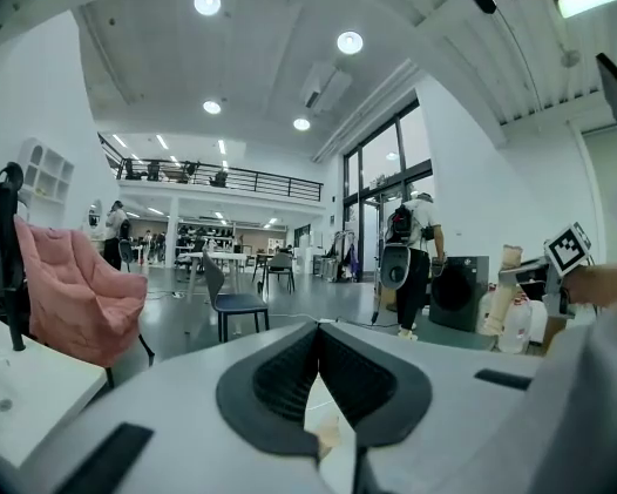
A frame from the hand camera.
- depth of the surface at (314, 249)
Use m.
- 6.26 meters
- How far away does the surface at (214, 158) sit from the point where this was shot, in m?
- 6.45 meters
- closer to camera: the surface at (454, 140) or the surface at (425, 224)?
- The surface at (425, 224)
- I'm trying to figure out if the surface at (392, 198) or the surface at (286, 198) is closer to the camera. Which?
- The surface at (392, 198)
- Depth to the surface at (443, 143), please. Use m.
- 2.28 meters
